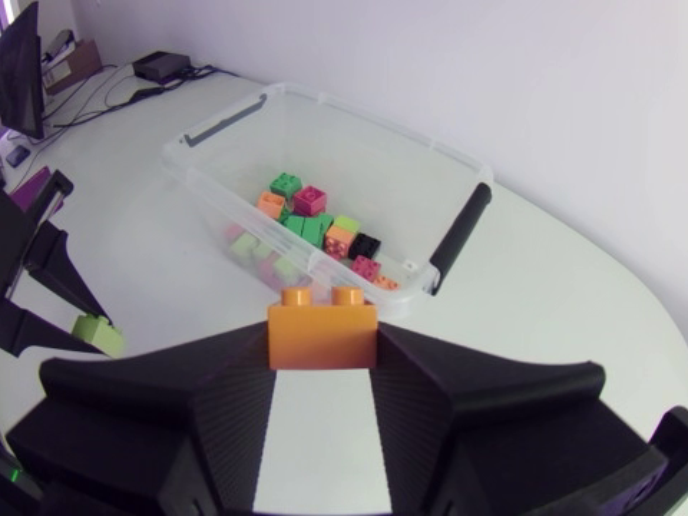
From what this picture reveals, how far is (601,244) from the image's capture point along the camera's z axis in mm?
470

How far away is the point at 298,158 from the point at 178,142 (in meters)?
0.168

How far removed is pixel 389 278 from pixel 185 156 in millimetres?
268

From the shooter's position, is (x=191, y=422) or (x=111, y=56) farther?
(x=111, y=56)

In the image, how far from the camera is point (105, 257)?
401 mm

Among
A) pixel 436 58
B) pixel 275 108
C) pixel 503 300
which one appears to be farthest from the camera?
pixel 436 58

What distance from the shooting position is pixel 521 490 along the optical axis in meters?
0.028

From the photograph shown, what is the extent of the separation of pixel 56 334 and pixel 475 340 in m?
0.407

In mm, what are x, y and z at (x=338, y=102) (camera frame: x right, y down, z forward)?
(-4, -173, 335)

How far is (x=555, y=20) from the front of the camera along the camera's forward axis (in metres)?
0.293

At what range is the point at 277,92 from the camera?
0.356 metres

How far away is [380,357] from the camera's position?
8.8 cm

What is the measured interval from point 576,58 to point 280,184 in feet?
1.565

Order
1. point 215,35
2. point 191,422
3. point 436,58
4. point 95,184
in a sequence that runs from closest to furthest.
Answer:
1. point 191,422
2. point 436,58
3. point 95,184
4. point 215,35

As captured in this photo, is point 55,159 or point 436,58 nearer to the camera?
point 436,58

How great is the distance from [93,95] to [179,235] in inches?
34.93

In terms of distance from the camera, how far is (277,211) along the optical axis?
0.404 meters

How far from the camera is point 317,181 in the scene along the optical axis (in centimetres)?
42.2

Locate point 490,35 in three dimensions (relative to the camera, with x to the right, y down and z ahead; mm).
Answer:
(231, -336, 376)

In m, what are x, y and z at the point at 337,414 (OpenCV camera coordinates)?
(-0.005, 0.162, 0.308)

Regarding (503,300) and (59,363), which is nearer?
(59,363)

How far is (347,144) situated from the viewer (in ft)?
1.176

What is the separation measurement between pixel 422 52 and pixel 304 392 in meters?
0.543
